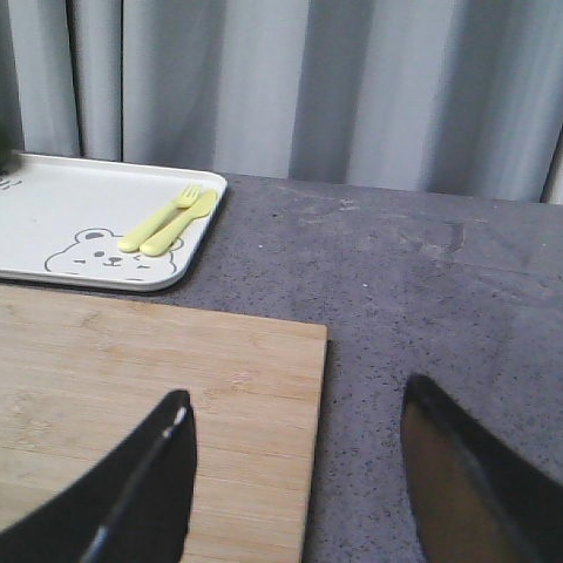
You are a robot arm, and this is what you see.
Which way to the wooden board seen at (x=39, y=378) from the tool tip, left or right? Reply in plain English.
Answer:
Relative to my fingers, the wooden board seen at (x=39, y=378) is on my left.
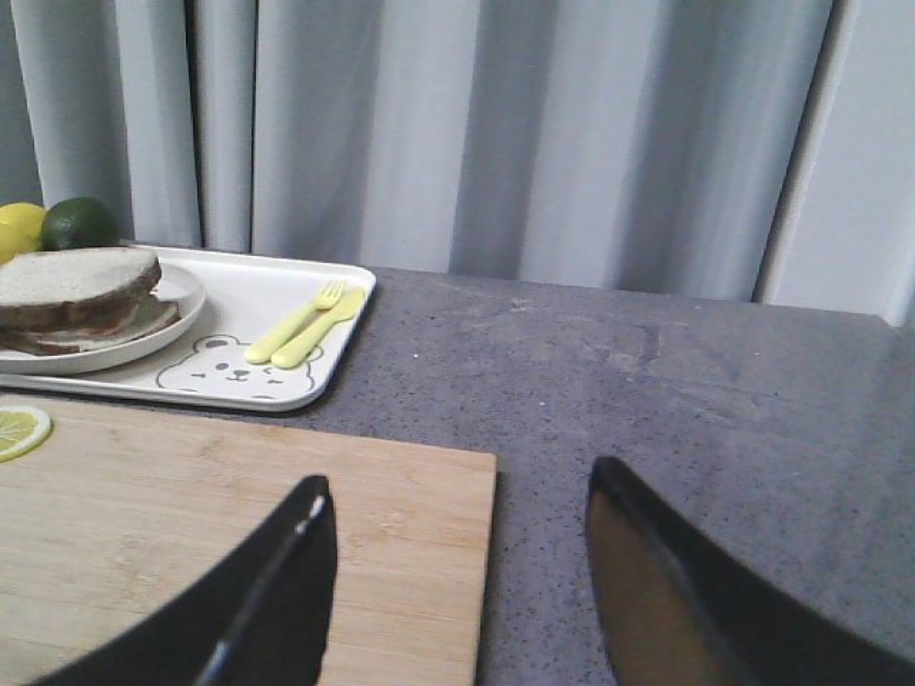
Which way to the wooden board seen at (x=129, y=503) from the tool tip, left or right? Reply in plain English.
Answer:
Relative to my fingers, the wooden board seen at (x=129, y=503) is on my left.
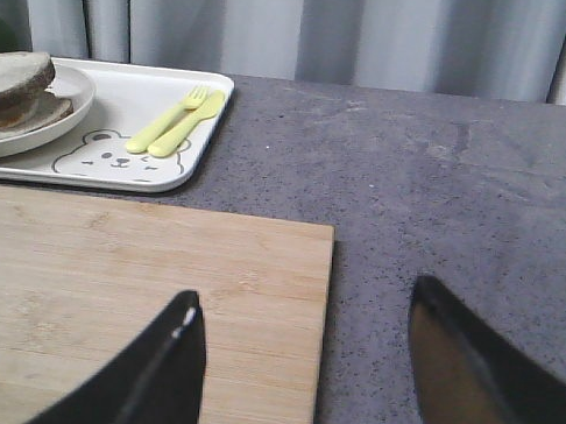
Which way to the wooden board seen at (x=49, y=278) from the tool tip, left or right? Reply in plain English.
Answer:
Relative to my fingers, the wooden board seen at (x=49, y=278) is on my left.
